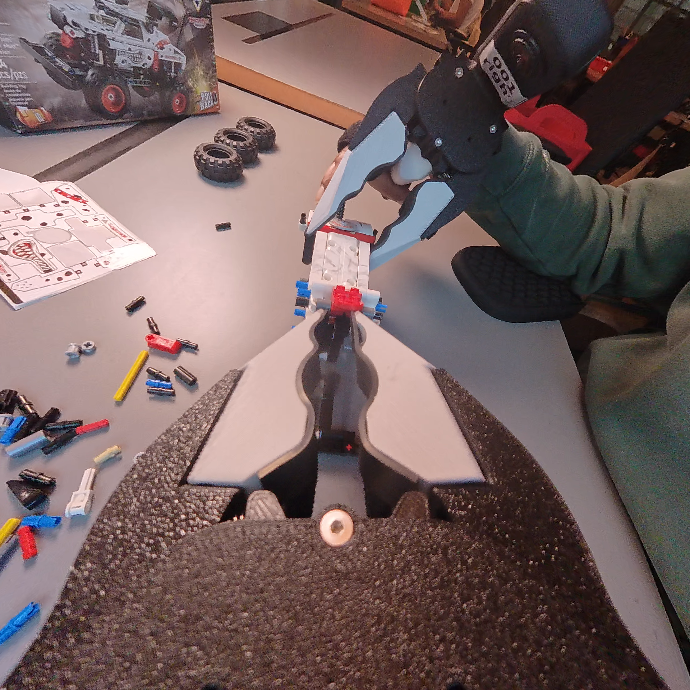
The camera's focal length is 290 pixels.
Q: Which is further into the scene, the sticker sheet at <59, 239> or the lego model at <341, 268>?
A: The sticker sheet.
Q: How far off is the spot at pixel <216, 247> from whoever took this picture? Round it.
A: About 30 cm.
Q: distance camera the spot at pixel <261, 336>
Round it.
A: About 25 cm.
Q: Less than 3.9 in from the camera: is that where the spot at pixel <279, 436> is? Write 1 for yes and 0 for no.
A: 1
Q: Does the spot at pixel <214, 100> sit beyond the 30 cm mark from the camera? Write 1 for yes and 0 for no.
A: 1
